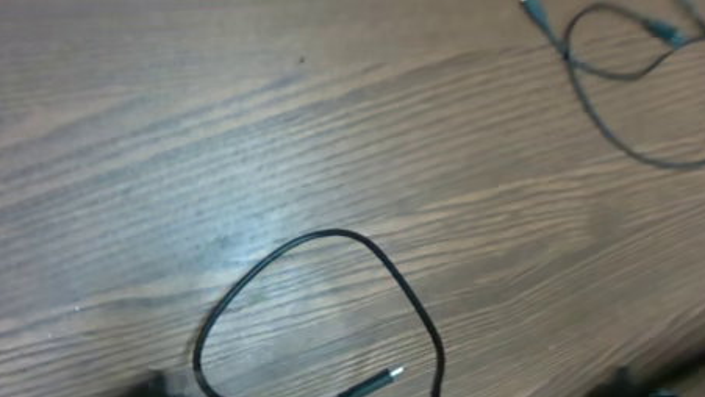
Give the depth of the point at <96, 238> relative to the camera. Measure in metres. 0.323 m.
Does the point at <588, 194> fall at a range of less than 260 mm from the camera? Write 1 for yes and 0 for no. 0
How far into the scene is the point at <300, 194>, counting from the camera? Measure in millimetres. I'd say 367 mm.
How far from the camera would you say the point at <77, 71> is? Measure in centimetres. It's 34.1 cm away.
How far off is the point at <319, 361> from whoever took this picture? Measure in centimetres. Roughly 34.5 cm from the viewpoint.
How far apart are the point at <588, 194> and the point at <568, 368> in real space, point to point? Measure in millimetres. About 155 mm apart.
